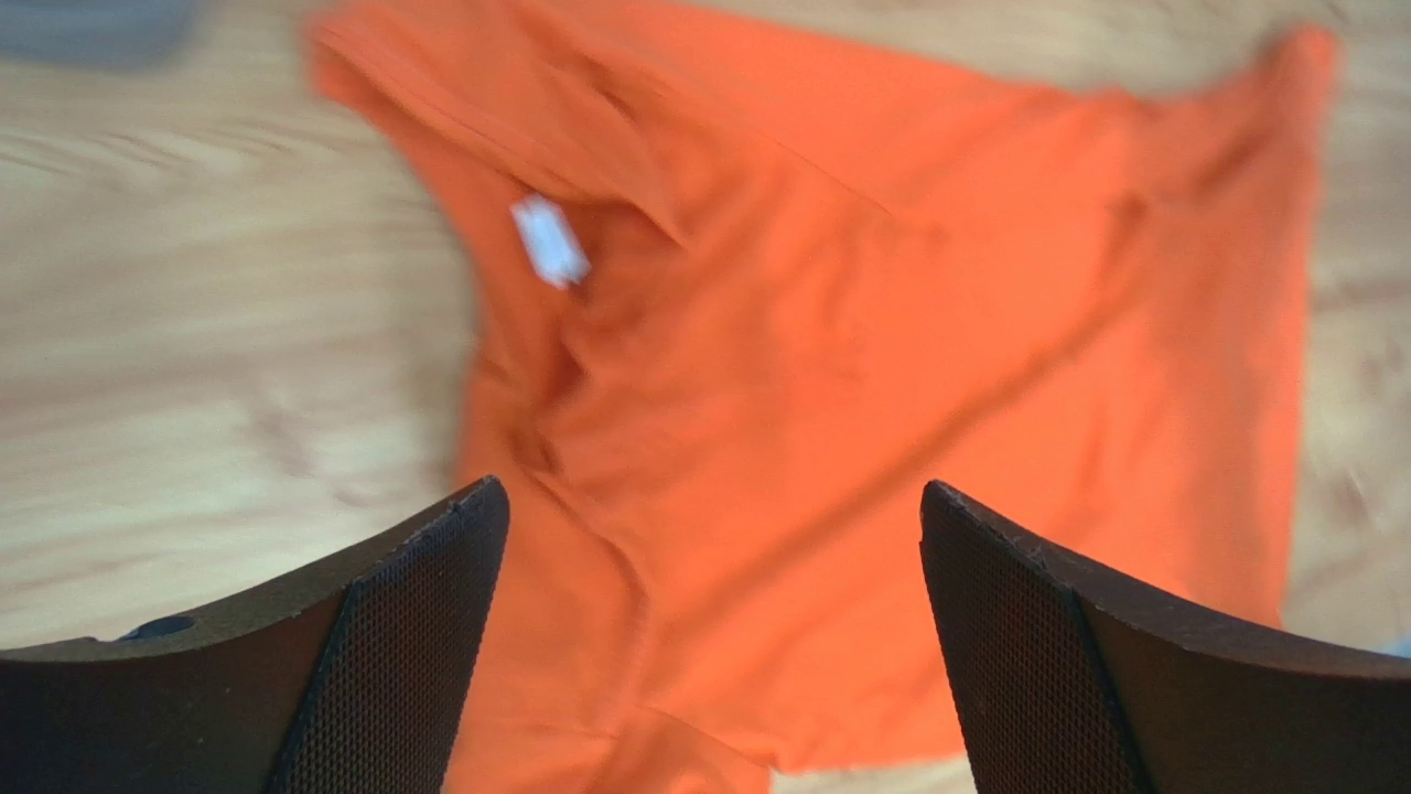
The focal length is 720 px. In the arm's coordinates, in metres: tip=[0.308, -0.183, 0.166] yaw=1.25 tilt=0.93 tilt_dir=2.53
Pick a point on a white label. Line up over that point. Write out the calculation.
White label: at (547, 240)
Going straight down, the gripper lands at: (580, 450)
Offset right in the image ≈ -0.017 m
Offset up in the image ≈ 0.080 m
Image right, in the arm's axes = (cos(yaw), sin(yaw)) = (cos(1.25), sin(1.25)) = (0.315, 0.949)
Image up, in the arm's axes = (-sin(yaw), cos(yaw)) = (-0.949, 0.315)
Move = offset right × image right + offset up × image up = -0.017 × (0.315, 0.949) + 0.080 × (-0.949, 0.315) = (-0.081, 0.009) m
Target = tip + move = (0.308, -0.183) + (-0.081, 0.009) = (0.227, -0.174) m
Distance to move = √((-0.081)² + 0.009²) = 0.081 m
Lined up before moving (within 0.02 m)? 0.081 ≥ 0.02, so no
